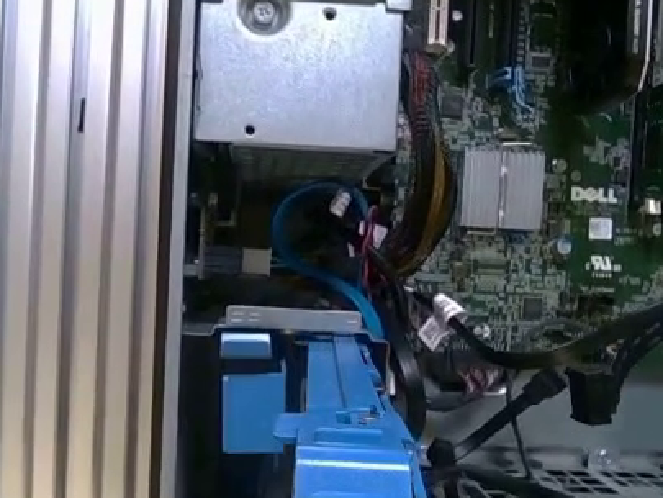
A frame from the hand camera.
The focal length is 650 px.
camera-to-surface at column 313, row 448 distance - 11.6 centimeters
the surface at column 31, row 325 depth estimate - 34.6 centimeters
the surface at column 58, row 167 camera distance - 35.0 centimeters
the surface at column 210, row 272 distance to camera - 22.0 centimeters
